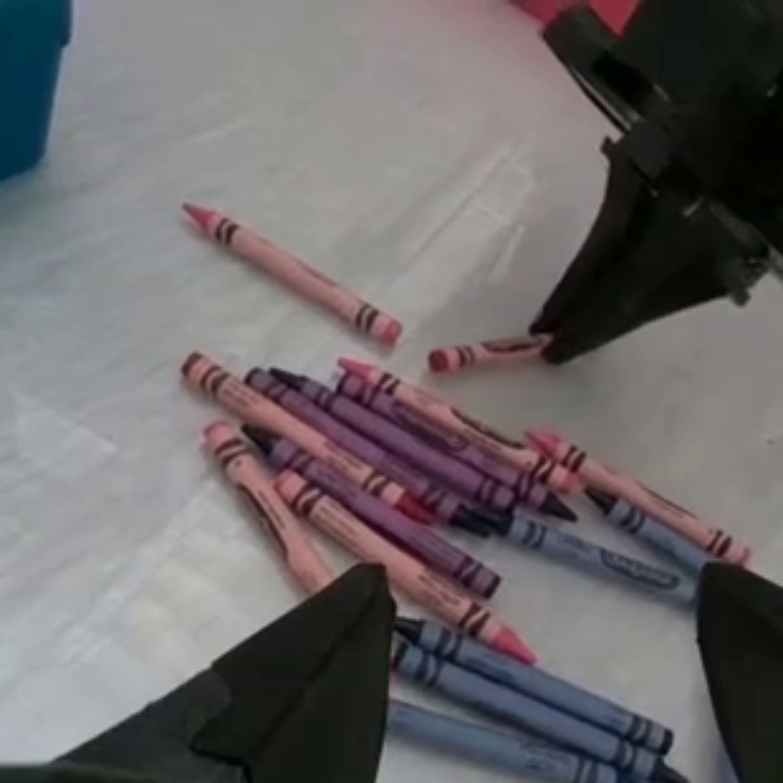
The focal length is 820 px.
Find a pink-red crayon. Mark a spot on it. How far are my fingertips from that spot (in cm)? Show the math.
Where the fingertips would meet: pixel (545, 607), depth: about 11.0 cm
Pink-red crayon: pixel (274, 261), depth: about 29.5 cm
Forward = object depth - fingertip depth = 29.5 - 11.0 = 18.5 cm
Right of the fingertips: about -8.0 cm
Down from the fingertips: about -9.2 cm
Distance = sqrt(forward^2 + right^2 + down^2) = sqrt(18.5^2 + (-8.0)^2 + (-9.2)^2) = 22.2 cm
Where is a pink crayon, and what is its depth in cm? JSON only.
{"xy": [503, 352], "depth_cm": 31.2}
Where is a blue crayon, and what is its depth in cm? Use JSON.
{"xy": [476, 743], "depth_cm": 21.1}
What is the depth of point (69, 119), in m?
0.311
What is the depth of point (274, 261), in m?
0.295
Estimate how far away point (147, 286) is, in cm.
27.4
